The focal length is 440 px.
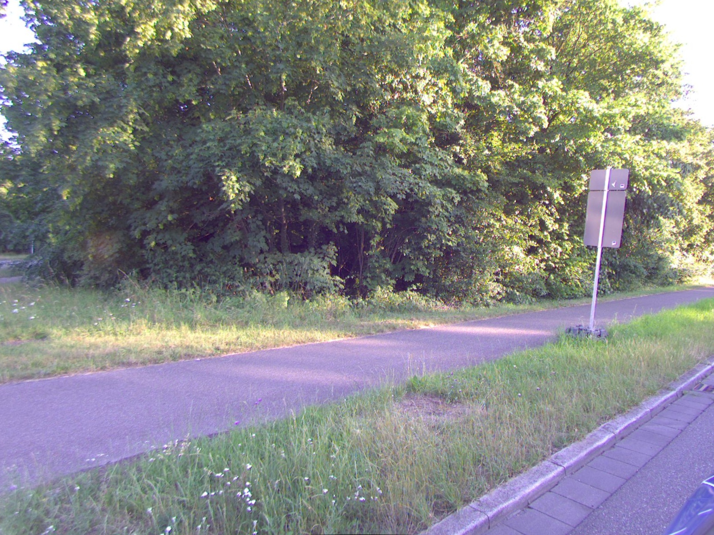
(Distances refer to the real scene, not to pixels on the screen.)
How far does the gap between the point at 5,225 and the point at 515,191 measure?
53.0 ft

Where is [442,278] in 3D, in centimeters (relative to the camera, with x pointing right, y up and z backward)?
(257, -31, -1320)

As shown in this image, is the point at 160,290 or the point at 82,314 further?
the point at 160,290

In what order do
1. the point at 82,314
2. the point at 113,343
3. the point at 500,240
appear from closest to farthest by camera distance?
the point at 113,343 < the point at 82,314 < the point at 500,240

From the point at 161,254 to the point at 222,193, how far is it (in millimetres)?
2888

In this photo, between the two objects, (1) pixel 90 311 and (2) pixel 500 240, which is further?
(2) pixel 500 240

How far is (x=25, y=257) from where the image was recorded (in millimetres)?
12194

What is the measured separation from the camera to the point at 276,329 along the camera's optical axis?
758 cm

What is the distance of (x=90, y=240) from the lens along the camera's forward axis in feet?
34.7

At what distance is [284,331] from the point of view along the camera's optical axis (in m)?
7.53

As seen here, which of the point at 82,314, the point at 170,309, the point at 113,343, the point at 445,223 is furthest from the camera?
the point at 445,223

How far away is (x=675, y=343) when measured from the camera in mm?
6574

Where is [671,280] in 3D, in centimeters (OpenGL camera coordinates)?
(1798, -70, -2511)

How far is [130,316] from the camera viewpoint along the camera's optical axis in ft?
24.9

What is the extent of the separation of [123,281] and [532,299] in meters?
12.1

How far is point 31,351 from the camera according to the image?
18.3 feet

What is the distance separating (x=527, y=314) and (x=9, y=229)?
14501 mm

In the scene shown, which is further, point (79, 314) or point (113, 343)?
point (79, 314)

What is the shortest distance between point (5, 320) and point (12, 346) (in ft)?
6.20

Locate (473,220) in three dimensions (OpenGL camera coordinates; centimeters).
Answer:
(316, 123, -1196)

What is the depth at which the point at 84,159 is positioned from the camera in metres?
8.17

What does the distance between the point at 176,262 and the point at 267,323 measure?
3974mm

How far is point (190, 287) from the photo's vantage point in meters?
10.2
